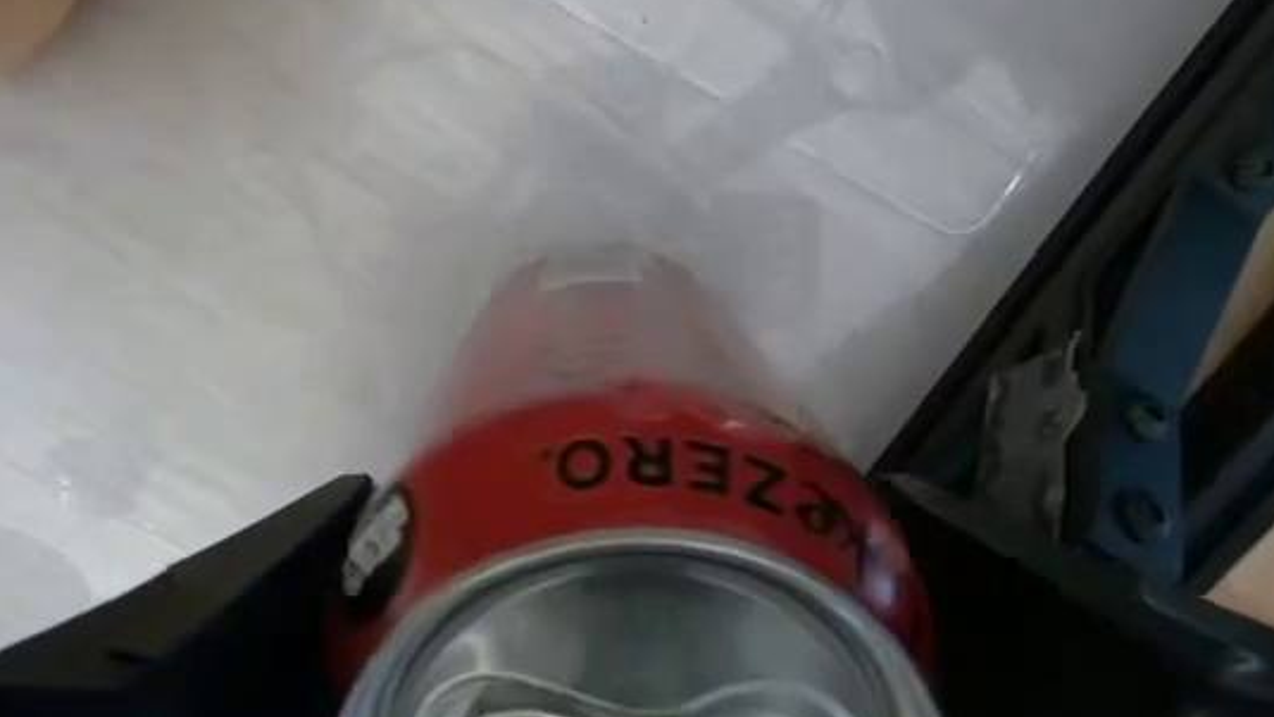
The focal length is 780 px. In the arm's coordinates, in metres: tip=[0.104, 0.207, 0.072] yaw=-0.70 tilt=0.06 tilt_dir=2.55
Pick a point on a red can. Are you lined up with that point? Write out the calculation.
Red can: at (627, 591)
Where the gripper would land: (641, 512)
Gap right in the picture: about -0.003 m
Gap up in the picture: about 0.016 m, after correcting for the viewing angle (in raw pixels, the point is below the landing spot)
Picture right, in the arm's axes = (cos(yaw), sin(yaw)) = (cos(-0.70), sin(-0.70)) = (0.765, -0.644)
Picture up, in the arm's axes = (-sin(yaw), cos(yaw)) = (0.644, 0.765)
Move = gap right * picture right + gap up * picture up = -0.003 * (0.765, -0.644) + 0.016 * (0.644, 0.765) = (0.008, 0.014) m
Target = tip + move = (0.104, 0.207) + (0.008, 0.014) = (0.112, 0.221) m
Distance to move = sqrt(0.008^2 + 0.014^2) = 0.016 m
Lined up (within 0.02 m)? 0.016 < 0.02, so yes
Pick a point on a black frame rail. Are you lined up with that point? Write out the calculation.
Black frame rail: at (1108, 217)
Where the gripper would land: (641, 512)
Gap right in the picture: about 0.097 m
Gap up in the picture: about 0.031 m
Picture right, in the arm's axes = (cos(yaw), sin(yaw)) = (cos(-0.70), sin(-0.70)) = (0.765, -0.644)
Picture up, in the arm's axes = (-sin(yaw), cos(yaw)) = (0.644, 0.765)
Move = gap right * picture right + gap up * picture up = 0.097 * (0.765, -0.644) + 0.031 * (0.644, 0.765) = (0.094, -0.039) m
Target = tip + move = (0.104, 0.207) + (0.094, -0.039) = (0.198, 0.168) m
Distance to move = sqrt(0.094^2 + (-0.039)^2) = 0.102 m
Lined up (within 0.02 m)? 0.102 >= 0.02, so no
